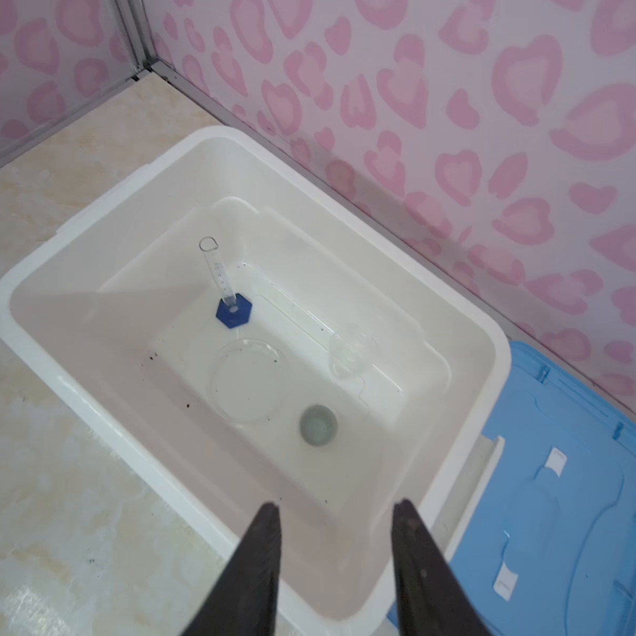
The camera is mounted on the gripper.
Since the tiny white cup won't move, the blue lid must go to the left in the image to meet it.
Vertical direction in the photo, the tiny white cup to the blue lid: down.
